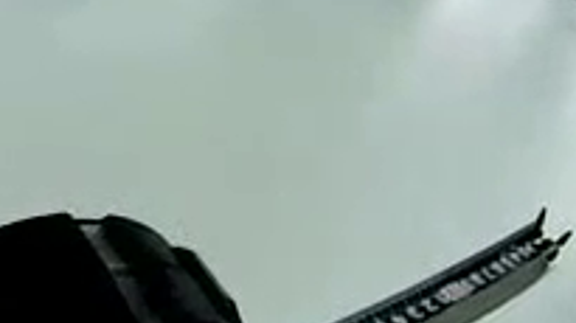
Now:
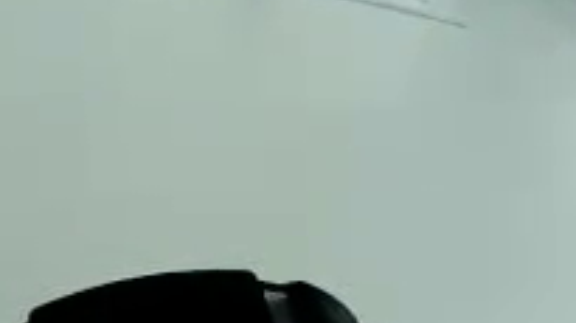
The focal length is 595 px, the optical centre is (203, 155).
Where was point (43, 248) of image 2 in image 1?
out of view
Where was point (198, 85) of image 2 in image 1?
[13, 82]
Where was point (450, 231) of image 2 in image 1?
[267, 168]
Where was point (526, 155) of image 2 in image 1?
[332, 90]
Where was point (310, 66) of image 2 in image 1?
[114, 45]
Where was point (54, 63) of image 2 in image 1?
out of view
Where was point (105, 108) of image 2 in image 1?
out of view
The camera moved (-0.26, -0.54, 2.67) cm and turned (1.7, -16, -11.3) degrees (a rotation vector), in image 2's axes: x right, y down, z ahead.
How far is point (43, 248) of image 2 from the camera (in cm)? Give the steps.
Same point in image 1: out of view, so can't triangulate
Estimated depth ≈ 19.3 cm
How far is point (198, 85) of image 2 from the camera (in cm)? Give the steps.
Same point in image 1: (13, 82)
Lens distortion: too large to triangulate
Estimated depth ≈ 30.2 cm
